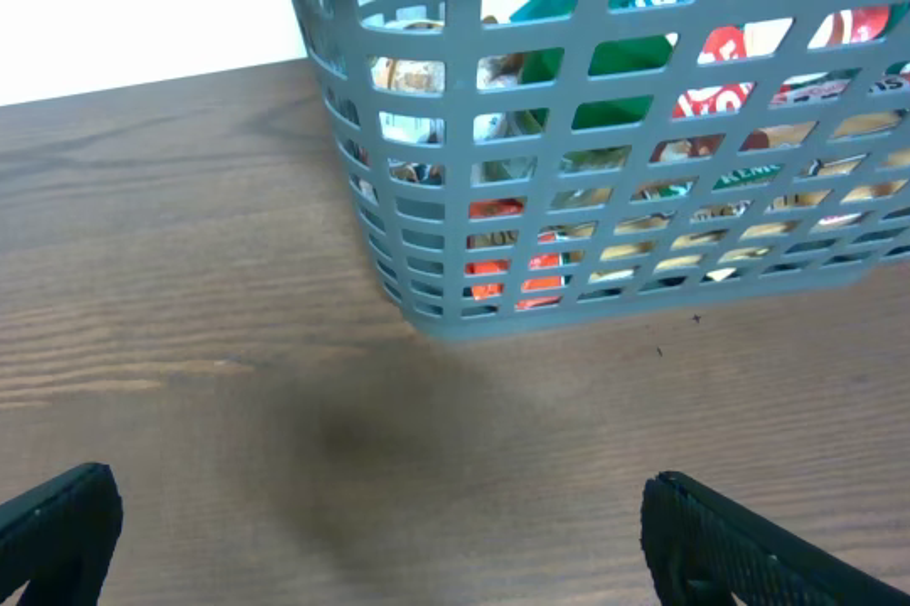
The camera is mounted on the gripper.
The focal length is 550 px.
> Is the basket located at [647, 179] at a distance of less than 400 millimetres from the tips of the gripper fingers?
(A) No (B) Yes
(B)
